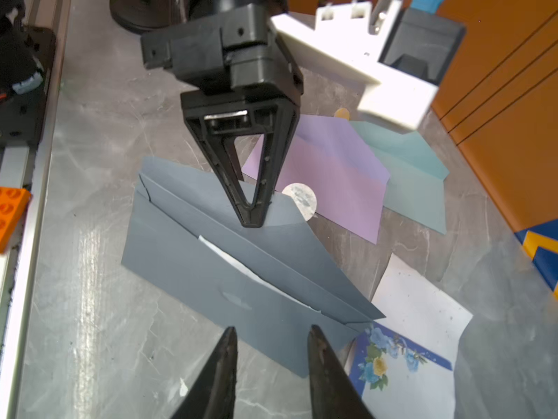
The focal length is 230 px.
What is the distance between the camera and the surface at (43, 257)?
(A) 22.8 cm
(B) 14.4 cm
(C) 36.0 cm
A
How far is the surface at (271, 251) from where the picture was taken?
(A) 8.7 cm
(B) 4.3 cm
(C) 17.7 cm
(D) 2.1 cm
C
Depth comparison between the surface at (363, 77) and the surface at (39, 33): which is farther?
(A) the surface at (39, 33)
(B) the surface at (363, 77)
A
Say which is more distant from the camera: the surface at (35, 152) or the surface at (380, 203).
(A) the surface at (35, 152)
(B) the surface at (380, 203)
B
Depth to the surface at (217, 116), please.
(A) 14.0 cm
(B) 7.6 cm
A
